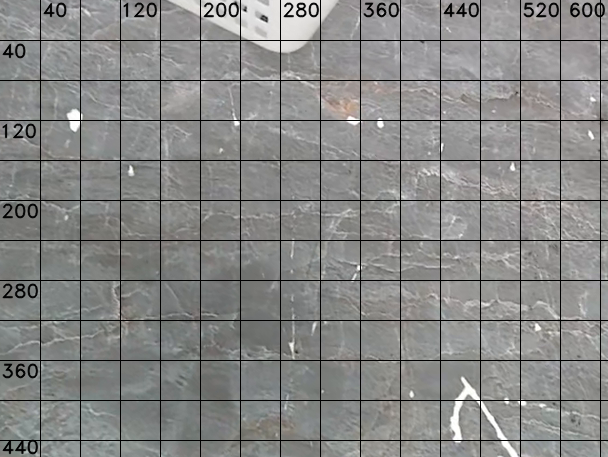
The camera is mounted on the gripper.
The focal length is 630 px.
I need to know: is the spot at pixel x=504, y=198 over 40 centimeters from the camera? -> nope
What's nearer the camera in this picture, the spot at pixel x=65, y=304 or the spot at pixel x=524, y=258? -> the spot at pixel x=65, y=304
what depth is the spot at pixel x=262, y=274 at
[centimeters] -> roughly 27.2 centimeters
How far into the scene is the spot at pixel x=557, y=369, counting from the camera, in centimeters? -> roughly 28.1 centimeters
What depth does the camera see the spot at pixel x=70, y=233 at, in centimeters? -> roughly 26.2 centimeters
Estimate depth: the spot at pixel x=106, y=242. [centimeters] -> roughly 26.4 centimeters
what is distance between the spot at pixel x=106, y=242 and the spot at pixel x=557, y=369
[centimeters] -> roughly 20.5 centimeters
